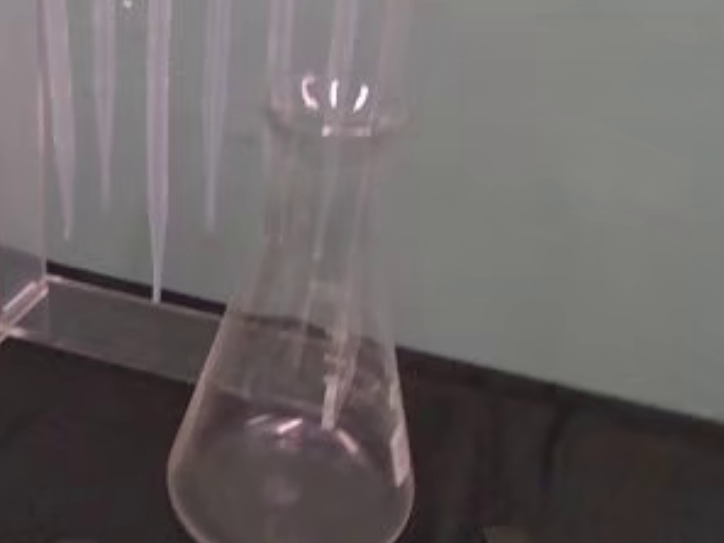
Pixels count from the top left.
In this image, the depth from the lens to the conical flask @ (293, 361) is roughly 31 cm.
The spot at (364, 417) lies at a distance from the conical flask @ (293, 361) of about 3 cm.
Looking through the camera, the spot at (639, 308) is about 68 cm away.
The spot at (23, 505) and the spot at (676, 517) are 23 cm apart.
